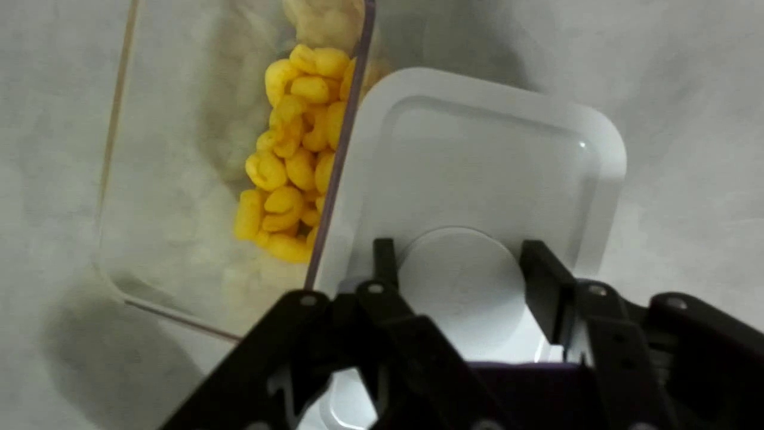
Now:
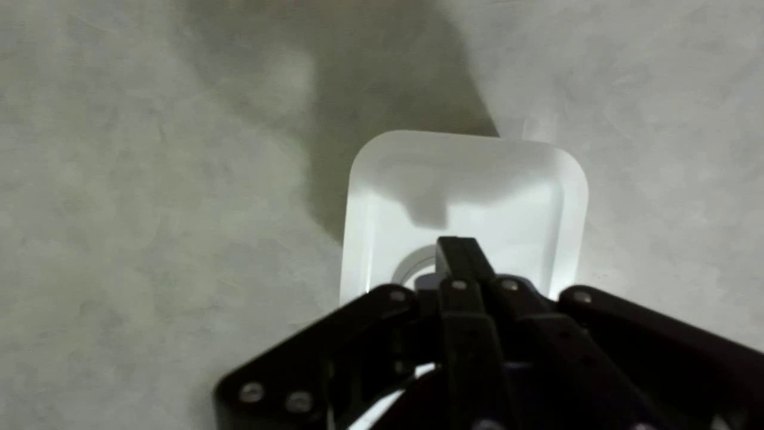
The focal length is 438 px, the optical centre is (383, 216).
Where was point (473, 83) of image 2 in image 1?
out of view
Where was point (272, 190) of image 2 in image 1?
[159, 82]
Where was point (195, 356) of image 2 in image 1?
[57, 270]
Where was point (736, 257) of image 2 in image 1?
[663, 194]
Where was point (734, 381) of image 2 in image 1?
on the gripper
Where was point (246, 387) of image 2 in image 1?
on the gripper
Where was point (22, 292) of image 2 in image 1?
out of view
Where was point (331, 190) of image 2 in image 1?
[219, 85]
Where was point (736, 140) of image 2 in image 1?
[664, 51]
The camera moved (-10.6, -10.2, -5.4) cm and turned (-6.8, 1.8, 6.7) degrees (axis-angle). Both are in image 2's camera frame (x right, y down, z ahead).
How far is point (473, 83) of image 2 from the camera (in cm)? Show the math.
Match in image 1: out of view, so can't triangulate
Depth: about 34.4 cm
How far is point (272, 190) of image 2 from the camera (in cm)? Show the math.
Match in image 1: (159, 82)
Lens distortion: small
Without the rotation = (159, 82) rotated by (6.8, -1.8, -6.7) degrees = (113, 50)
Shift in x = 113 - 272 = -159 px
Pixels from centre = 113 - 383 = -270 px
Depth = (focal length * move right - pixels from centre * move ahead) / shift = (438 * (-10.6) - (-270) * (-5.4)) / (-159) = (-4642.8 - 1458) / (-159) = -6100.8 / (-159) = 38.4 cm
